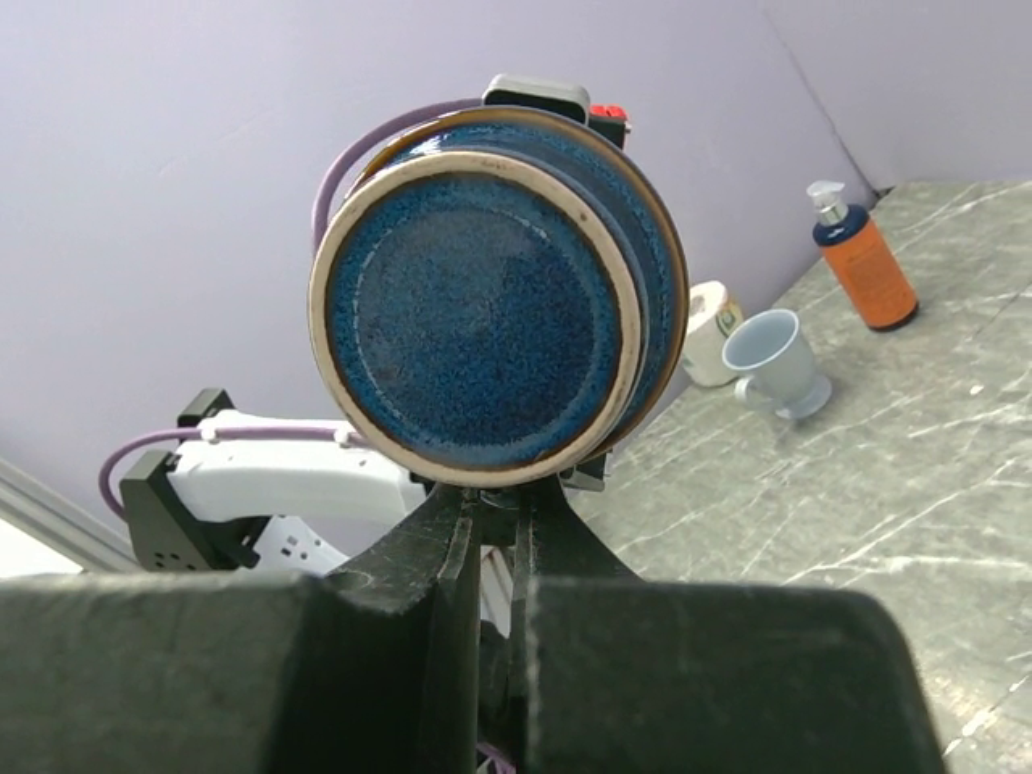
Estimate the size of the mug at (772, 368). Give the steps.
Real size ≈ 11.7 cm
Endpoints: (748, 319), (796, 417)
Size in the image = √((796 − 748)² + (417 − 319)²) = 109 px
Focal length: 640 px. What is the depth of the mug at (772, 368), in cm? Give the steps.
Distance from the camera = focal length × real size ÷ size in the image = 640 × 11.7 ÷ 109 = 68.7 cm
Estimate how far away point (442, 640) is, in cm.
6.3
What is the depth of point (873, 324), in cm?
68.3
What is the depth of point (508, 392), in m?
0.10
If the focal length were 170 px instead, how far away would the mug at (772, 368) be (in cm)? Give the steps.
Distance from the camera = focal length × real size ÷ size in the image = 170 × 11.7 ÷ 109 = 18.2 cm
